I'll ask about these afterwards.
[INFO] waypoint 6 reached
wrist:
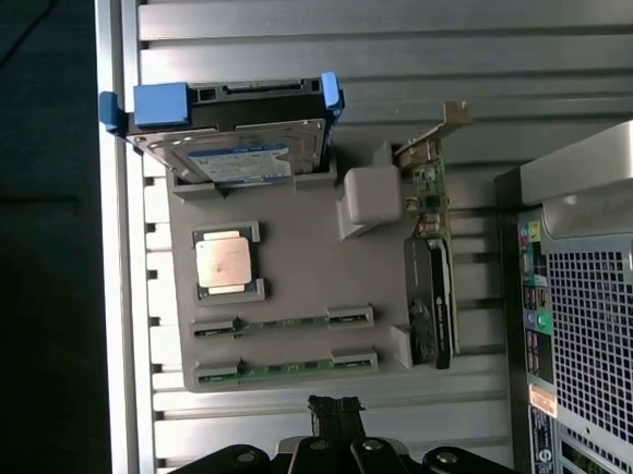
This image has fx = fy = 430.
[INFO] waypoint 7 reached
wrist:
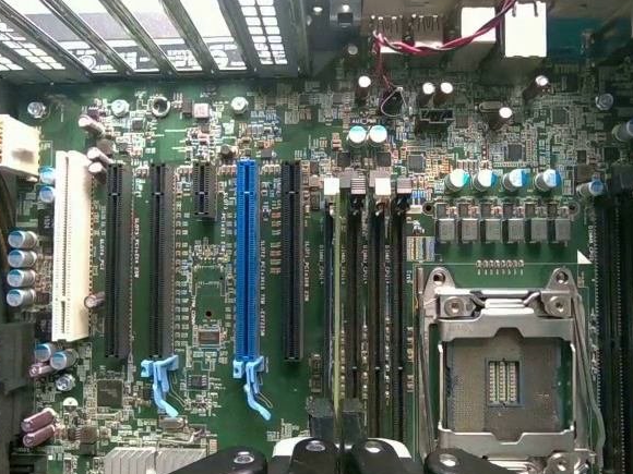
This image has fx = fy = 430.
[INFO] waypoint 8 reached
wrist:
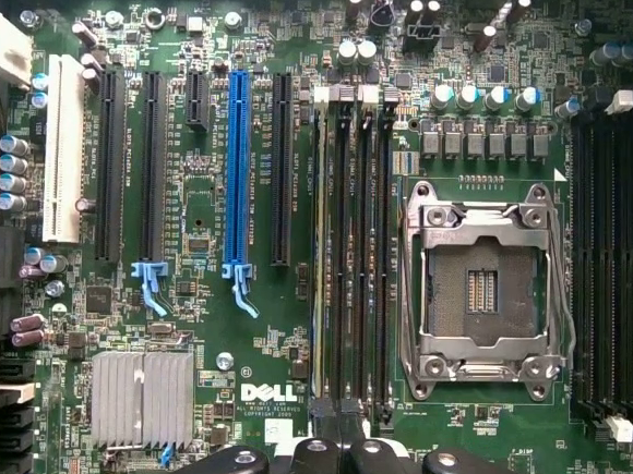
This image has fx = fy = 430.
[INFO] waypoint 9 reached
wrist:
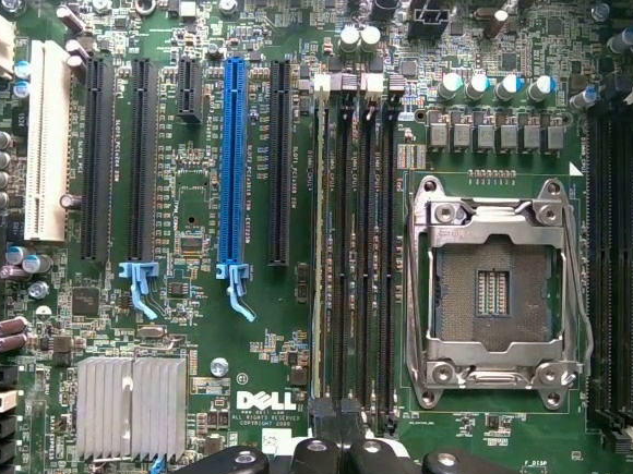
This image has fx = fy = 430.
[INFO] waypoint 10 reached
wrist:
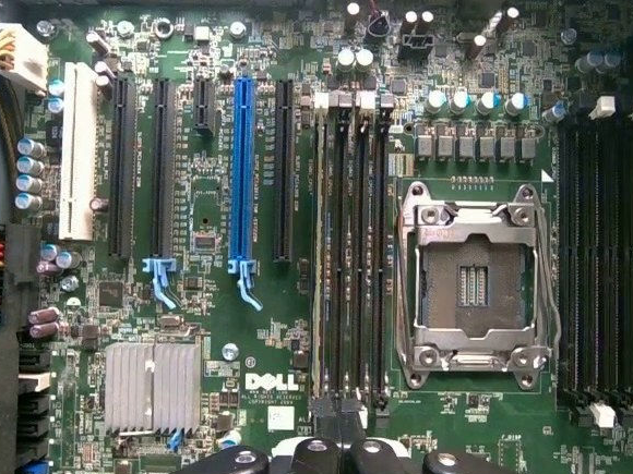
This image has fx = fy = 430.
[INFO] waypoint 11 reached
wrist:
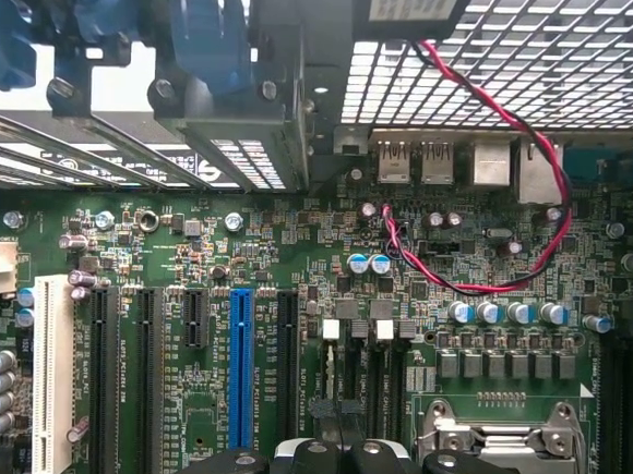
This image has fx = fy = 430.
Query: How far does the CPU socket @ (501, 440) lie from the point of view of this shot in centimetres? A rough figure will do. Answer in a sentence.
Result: The CPU socket @ (501, 440) sits 19 centimeters from the camera.
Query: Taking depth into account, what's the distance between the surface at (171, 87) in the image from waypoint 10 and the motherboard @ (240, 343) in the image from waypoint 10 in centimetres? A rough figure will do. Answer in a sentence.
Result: The surface at (171, 87) in the image from waypoint 10 and the motherboard @ (240, 343) in the image from waypoint 10 are 13 centimeters apart.
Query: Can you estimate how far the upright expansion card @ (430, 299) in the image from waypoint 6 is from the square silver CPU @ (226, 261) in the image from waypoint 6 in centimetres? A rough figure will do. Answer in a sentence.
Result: A string stretched from the square silver CPU @ (226, 261) in the image from waypoint 6 to the upright expansion card @ (430, 299) in the image from waypoint 6 would measure 16 centimeters.
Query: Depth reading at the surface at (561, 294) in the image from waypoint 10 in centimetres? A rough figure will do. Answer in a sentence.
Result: The depth of the surface at (561, 294) in the image from waypoint 10 is 22 centimeters.
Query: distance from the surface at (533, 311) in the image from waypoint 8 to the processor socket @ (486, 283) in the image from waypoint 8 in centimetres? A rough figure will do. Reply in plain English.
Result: Straight-line distance, the surface at (533, 311) in the image from waypoint 8 to the processor socket @ (486, 283) in the image from waypoint 8: 3 centimeters.
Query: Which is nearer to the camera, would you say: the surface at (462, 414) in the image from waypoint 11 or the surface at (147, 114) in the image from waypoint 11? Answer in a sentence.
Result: Looking at the surface at (462, 414) in the image from waypoint 11 and the surface at (147, 114) in the image from waypoint 11, the camera sits closer to the surface at (147, 114) in the image from waypoint 11.
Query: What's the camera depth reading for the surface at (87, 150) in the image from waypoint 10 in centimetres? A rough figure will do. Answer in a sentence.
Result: By my estimate, the surface at (87, 150) in the image from waypoint 10 is 21 centimeters from the camera.
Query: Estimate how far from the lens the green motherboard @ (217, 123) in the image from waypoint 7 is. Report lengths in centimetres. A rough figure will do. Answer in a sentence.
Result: The green motherboard @ (217, 123) in the image from waypoint 7 sits 21 centimeters from the camera.
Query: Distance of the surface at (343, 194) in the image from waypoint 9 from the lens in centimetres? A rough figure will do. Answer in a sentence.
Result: The camera sees the surface at (343, 194) in the image from waypoint 9 at a depth of 19 centimeters.
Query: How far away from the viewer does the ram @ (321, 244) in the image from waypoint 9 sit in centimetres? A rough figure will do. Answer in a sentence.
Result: The camera sees the ram @ (321, 244) in the image from waypoint 9 at a depth of 19 centimeters.
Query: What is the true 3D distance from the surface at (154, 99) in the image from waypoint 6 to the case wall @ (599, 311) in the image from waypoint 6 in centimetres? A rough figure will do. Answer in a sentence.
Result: The segment joining the surface at (154, 99) in the image from waypoint 6 and the case wall @ (599, 311) in the image from waypoint 6 has a length of 28 centimeters.
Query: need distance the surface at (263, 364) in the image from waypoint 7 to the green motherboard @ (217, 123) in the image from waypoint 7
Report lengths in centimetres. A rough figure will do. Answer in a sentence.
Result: The surface at (263, 364) in the image from waypoint 7 and the green motherboard @ (217, 123) in the image from waypoint 7 are 12 centimeters apart.
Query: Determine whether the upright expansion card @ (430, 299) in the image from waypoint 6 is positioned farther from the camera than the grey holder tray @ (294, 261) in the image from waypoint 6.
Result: no
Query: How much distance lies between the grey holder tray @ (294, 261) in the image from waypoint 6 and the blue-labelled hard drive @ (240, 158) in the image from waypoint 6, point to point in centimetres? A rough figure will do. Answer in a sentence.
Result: Between the grey holder tray @ (294, 261) in the image from waypoint 6 and the blue-labelled hard drive @ (240, 158) in the image from waypoint 6, the distance is 12 centimeters.
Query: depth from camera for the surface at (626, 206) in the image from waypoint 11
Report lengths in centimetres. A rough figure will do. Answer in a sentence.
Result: The camera depth at the surface at (626, 206) in the image from waypoint 11 is 19 centimeters.
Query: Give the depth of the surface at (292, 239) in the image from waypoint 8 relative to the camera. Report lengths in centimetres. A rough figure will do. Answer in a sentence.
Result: The z-distance from the camera to the surface at (292, 239) in the image from waypoint 8 is 21 centimeters.
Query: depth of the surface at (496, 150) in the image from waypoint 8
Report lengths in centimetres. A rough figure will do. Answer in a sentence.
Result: Looking through the camera, the surface at (496, 150) in the image from waypoint 8 is about 20 centimeters away.
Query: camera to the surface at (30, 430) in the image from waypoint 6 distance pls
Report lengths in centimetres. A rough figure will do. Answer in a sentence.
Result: Relative to the camera, the surface at (30, 430) in the image from waypoint 6 sits at a depth of 117 centimeters.
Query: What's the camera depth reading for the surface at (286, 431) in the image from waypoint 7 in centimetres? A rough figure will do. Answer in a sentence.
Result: The surface at (286, 431) in the image from waypoint 7 is at a depth of 20 centimeters.
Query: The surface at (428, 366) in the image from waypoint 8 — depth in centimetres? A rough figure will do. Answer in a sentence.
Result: The distance from the camera to the surface at (428, 366) in the image from waypoint 8 is 20 centimeters.
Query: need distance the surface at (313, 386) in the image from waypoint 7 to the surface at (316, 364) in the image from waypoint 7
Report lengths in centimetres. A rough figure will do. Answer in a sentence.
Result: Measured point to point, the surface at (313, 386) in the image from waypoint 7 and the surface at (316, 364) in the image from waypoint 7 are 1 centimeter apart.
